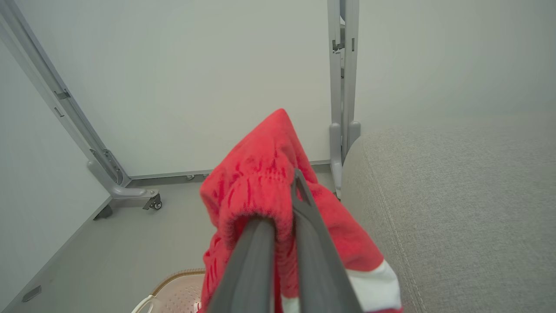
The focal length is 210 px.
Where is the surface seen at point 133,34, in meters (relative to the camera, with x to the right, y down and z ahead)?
(-0.449, -0.374, 0.647)

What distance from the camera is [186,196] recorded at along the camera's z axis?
0.922 metres

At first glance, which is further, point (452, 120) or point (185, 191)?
point (185, 191)

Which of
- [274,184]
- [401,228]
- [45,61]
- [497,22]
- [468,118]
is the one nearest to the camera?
[274,184]

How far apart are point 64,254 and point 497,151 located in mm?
1289

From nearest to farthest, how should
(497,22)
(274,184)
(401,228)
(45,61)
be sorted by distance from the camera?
(274,184) < (401,228) < (497,22) < (45,61)

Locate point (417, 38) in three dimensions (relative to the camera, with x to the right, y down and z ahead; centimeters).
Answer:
(39.6, -32.8, 58.8)

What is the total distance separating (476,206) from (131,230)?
101.3cm

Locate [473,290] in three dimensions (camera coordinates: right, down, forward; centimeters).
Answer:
(18.8, 12.9, 19.3)

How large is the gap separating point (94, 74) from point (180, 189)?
0.546 meters

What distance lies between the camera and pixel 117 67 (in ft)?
2.314

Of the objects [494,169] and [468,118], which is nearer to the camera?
[494,169]

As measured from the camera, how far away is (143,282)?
2.062 ft

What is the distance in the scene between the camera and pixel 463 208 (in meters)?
0.258

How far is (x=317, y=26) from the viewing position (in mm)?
601

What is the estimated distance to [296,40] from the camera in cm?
62.5

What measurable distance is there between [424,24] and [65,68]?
1164 mm

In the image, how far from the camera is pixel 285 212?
0.248ft

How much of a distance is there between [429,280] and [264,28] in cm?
66.5

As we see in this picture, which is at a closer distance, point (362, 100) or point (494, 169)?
point (494, 169)

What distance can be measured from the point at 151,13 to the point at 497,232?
0.881 m

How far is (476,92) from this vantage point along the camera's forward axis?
651mm

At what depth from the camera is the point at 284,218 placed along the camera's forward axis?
0.075 metres
